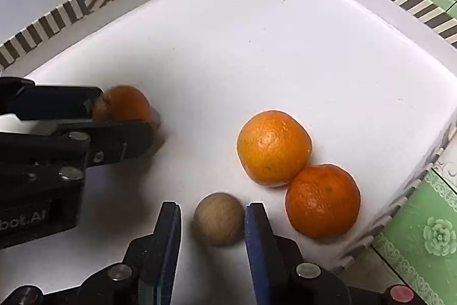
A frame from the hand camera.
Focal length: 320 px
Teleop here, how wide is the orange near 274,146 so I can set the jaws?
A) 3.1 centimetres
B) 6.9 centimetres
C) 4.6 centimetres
A
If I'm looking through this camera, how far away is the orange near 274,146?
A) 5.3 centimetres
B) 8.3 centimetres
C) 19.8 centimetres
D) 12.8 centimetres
D
